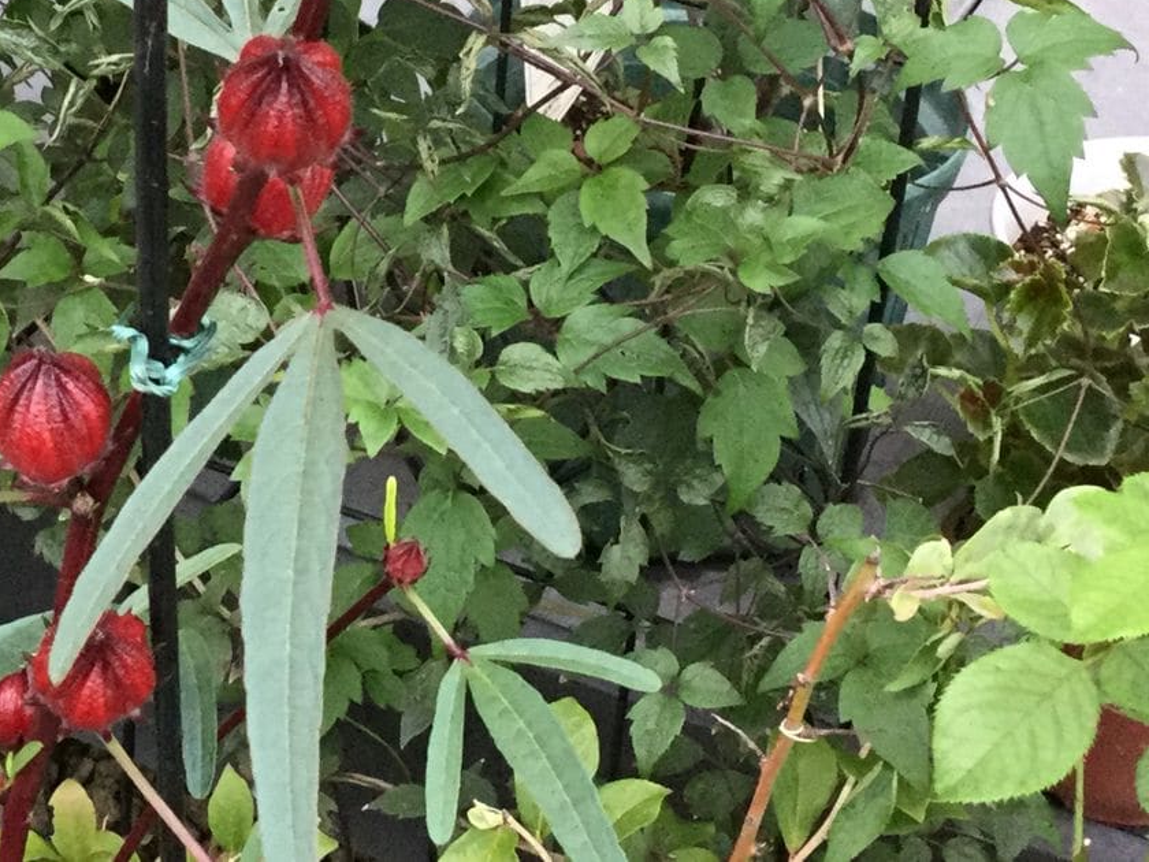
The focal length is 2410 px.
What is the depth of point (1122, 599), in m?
0.72
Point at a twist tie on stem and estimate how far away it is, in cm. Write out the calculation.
Location: (157, 370)
Opposite edges: (129, 364), (212, 346)
Size in the image = √((212 - 129)² + (364 - 346)²) = 85 px
Real size ≈ 2.3 cm
Distance = focal length × real size / size in the image = 2410 × 2.3 / 85 = 65.2 cm
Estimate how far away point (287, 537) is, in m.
0.56
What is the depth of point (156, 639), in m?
0.73
